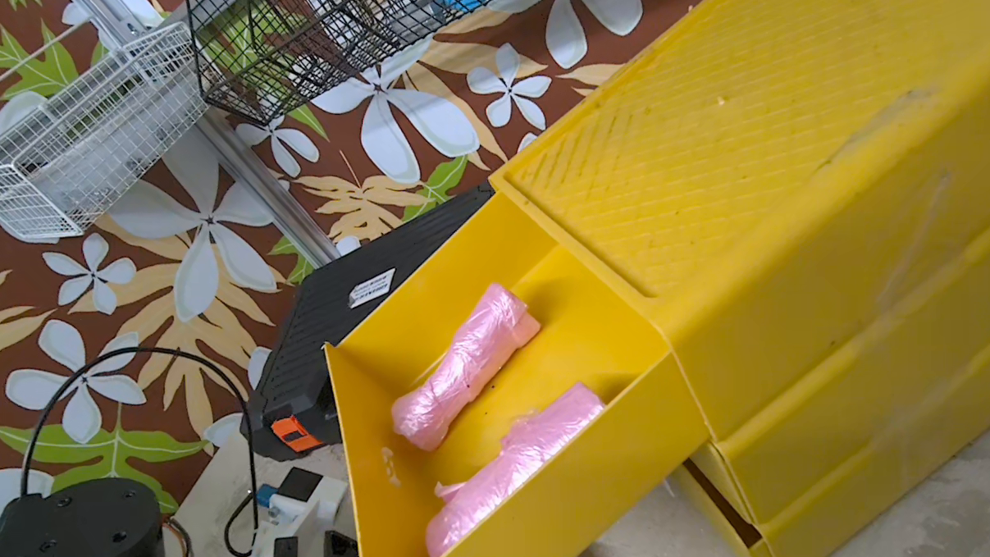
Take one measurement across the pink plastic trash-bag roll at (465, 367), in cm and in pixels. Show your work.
True size ≈ 9.8 cm
Opposite edges: (407, 438), (520, 301)
Size in pixels = √((520 − 407)² + (438 − 301)²) = 178 px
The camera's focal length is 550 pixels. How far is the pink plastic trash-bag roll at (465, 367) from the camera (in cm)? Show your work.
Distance from the camera = focal length × true size ÷ size in pixels = 550 × 9.8 ÷ 178 = 30.3 cm
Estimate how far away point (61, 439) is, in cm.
69.1
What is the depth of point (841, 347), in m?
0.228
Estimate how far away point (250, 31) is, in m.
0.631
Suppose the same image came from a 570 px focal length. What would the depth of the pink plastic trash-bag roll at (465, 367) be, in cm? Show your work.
Distance from the camera = focal length × true size ÷ size in pixels = 570 × 9.8 ÷ 178 = 31.4 cm
